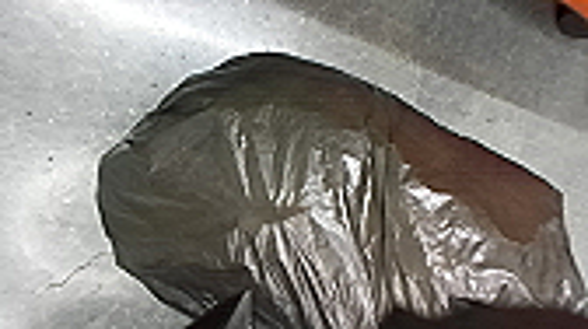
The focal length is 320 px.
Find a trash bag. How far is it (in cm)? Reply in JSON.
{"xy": [288, 194], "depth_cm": 17.9}
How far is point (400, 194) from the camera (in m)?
0.19
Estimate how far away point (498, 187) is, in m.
0.21
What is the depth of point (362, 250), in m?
0.18
